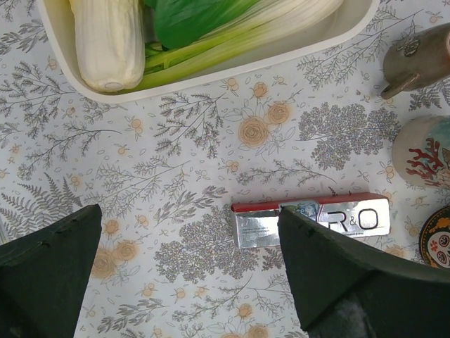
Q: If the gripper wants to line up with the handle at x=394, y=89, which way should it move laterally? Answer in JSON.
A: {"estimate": "right"}
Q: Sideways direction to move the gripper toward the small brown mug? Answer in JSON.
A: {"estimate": "right"}
